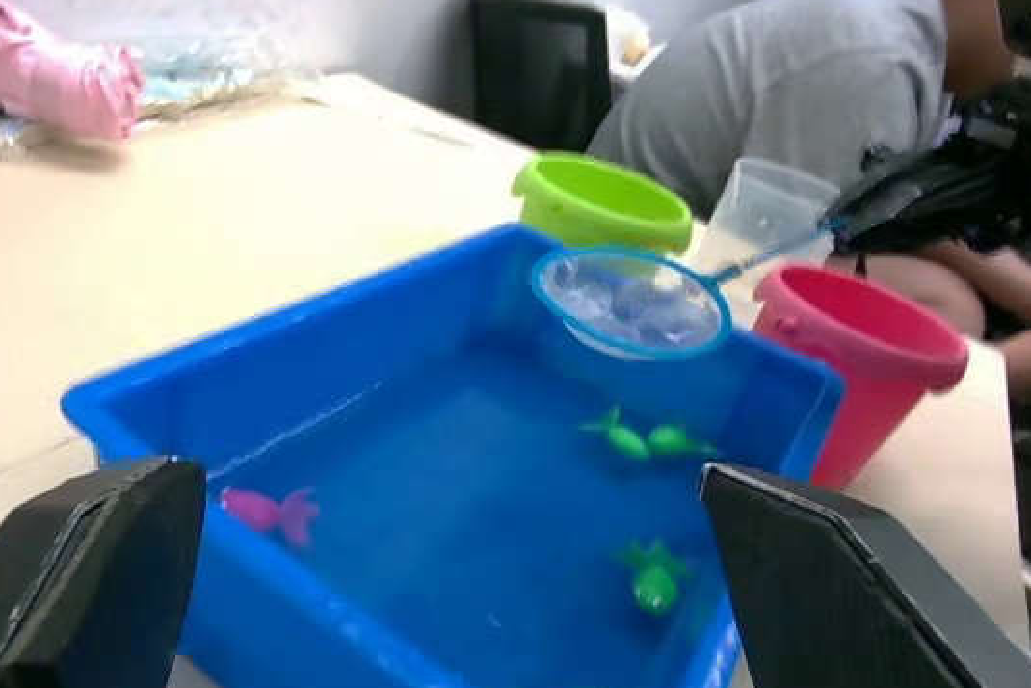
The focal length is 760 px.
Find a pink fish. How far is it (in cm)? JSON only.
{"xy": [282, 521], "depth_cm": 29.0}
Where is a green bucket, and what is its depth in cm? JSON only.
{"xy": [608, 216], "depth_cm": 43.1}
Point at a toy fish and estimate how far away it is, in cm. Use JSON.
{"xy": [656, 569], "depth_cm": 31.3}
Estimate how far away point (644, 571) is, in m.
0.31
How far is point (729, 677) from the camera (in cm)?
20.1
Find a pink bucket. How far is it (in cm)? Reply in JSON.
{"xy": [895, 353], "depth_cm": 36.9}
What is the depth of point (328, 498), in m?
0.31
